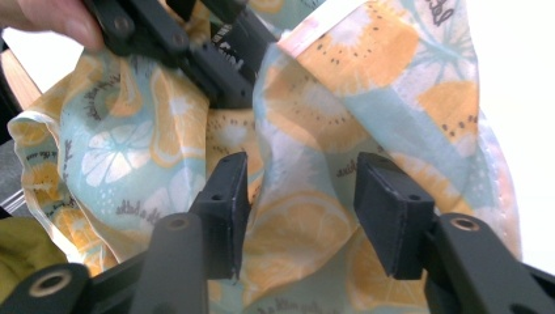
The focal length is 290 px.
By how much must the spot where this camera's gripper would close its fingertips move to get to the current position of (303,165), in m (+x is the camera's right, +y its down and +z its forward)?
(0.000, -0.003, -0.013)

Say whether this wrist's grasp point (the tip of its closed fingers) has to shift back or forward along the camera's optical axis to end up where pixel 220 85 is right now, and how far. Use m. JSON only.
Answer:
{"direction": "forward", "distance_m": 0.025}

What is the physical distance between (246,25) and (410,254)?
0.132 meters

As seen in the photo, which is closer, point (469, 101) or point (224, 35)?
point (469, 101)

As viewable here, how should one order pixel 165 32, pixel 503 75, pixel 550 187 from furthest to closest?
pixel 503 75 > pixel 550 187 > pixel 165 32

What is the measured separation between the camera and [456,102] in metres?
0.084

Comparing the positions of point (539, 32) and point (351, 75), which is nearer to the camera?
point (351, 75)

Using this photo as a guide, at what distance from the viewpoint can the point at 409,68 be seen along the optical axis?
8.3cm

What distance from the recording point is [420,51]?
3.29 inches

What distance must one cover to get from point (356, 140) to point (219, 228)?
55mm

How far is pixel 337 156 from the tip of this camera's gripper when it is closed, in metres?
0.019

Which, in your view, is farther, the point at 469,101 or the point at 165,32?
the point at 165,32

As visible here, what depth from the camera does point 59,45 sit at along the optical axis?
1.294 ft

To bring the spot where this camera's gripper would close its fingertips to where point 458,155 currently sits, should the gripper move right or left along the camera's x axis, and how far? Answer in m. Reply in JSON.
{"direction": "right", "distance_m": 0.044}

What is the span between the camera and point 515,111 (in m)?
0.193

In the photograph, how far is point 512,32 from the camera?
239 millimetres

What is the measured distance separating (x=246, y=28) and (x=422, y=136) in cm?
10.9

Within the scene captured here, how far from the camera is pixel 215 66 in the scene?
0.443 feet

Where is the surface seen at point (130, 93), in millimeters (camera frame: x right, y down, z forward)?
(-74, -32, 144)

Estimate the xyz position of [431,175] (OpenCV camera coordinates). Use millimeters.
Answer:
(45, 6, 83)

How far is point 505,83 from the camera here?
0.209 meters

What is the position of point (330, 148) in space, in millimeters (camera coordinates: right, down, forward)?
(19, -3, 99)

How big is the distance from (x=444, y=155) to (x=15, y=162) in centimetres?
176.2

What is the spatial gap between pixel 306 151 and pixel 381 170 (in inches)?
1.02

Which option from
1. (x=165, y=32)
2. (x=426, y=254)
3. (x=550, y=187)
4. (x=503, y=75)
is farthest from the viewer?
(x=503, y=75)

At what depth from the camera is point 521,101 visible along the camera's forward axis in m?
0.197
